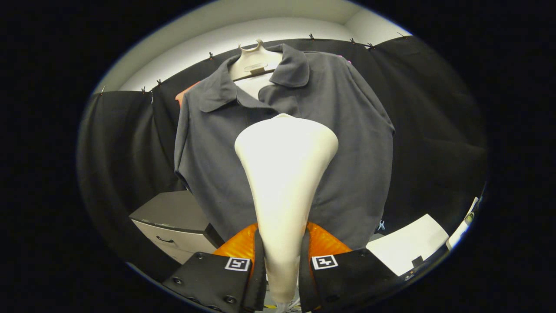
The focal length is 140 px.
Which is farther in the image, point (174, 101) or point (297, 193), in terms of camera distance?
point (174, 101)

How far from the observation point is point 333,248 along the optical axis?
7.1 cm

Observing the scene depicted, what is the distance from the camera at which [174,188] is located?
3.022 feet

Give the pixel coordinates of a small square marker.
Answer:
(237, 264)

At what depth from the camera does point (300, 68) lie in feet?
0.661

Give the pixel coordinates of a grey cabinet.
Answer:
(173,217)

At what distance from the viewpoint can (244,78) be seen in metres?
0.227

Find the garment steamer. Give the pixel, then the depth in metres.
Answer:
(284, 174), 0.100 metres

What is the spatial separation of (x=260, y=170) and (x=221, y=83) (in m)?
0.227

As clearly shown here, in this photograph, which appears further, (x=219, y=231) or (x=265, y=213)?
(x=219, y=231)

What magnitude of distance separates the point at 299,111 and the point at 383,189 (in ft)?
0.803

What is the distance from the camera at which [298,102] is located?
220mm

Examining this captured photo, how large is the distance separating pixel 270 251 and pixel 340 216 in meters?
0.208

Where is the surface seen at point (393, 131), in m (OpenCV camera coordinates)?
(0.210, -0.056, 0.195)

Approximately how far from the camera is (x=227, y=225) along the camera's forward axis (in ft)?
0.839

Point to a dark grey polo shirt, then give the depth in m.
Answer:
(352,143), 0.225 m

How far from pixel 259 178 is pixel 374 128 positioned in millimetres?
226

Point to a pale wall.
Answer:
(260, 30)

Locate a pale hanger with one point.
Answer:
(254,58)

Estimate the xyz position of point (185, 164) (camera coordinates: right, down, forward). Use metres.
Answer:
(-0.185, 0.014, 0.221)

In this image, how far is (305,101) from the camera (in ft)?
0.720

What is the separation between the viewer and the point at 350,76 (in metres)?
0.200
